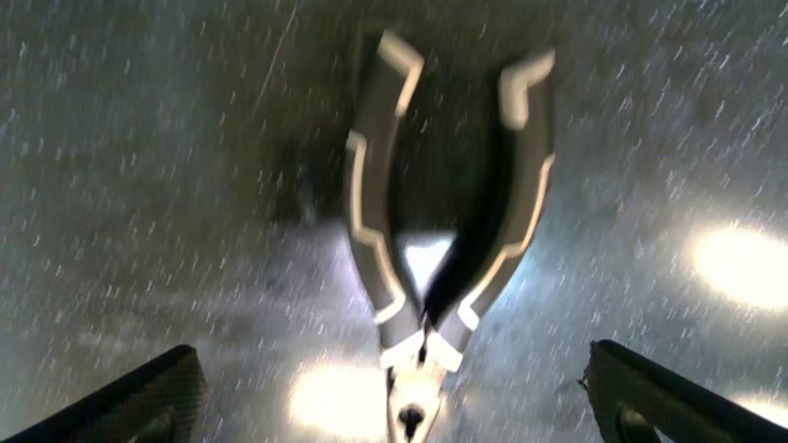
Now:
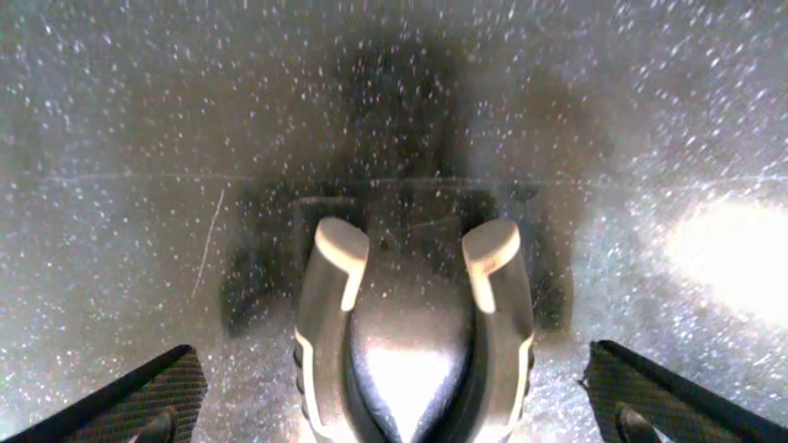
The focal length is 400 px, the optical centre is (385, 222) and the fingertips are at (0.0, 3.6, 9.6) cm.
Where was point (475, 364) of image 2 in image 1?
[497, 197]
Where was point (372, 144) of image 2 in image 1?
out of view
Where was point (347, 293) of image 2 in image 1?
[403, 95]
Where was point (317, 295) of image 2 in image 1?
[376, 92]
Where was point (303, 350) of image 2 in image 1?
[356, 150]
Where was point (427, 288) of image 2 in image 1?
[462, 125]
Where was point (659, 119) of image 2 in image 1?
out of view
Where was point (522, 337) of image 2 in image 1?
[547, 151]
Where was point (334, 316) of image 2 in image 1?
[389, 117]
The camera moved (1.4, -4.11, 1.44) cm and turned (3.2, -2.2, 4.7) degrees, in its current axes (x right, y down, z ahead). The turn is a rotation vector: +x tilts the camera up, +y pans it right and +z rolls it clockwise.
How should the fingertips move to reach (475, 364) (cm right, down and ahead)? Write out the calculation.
In image 1: (497, 197)
Lens distortion: small
Without the rotation = (497, 197) rotated by (-3.2, 2.2, -4.7) degrees = (512, 209)
Parallax in y = 209 − 364 = -155 px
Pixels from centre = 209 − 222 = -13 px
Depth = (focal length × move down − pixels from centre × move ahead) / parallax = (400 × (-4.11) − (-13) × 1.44) / (-155) = (-1644 − (-18.72)) / (-155) = -1625.28 / (-155) = 10.5 cm
Right of the camera = (x − centre x) × depth / focal length = (475 − 385) × 10.5 / 400 = 2.4 cm
Down from the camera = (y − centre y) × depth / focal length = (364 − 222) × 10.5 / 400 = 3.7 cm
Offset = (right, down, depth) − fingertips = (2.4, 3.7, 10.5) − (0.0, 3.6, 9.6) = (2.4, 0.1, 0.9) cm
Is that point where the fingertips would close? maybe
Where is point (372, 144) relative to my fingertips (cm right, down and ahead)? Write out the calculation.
In image 1: out of view, so can't triangulate
Depth by eye ≈ 8.9 cm
Right of the camera = (x − centre x) × depth / focal length = (372 − 385) × 8.9 / 400 = -0.3 cm
Down from the camera = (y − centre y) × depth / focal length = (144 − 222) × 8.9 / 400 = -1.7 cm
Offset = (right, down, depth) − fingertips = (-0.3, -1.7, 8.9) − (0.0, 3.6, 9.6) = (-0.3, -5.3, -0.7) cm
Is that point where the fingertips would close? no
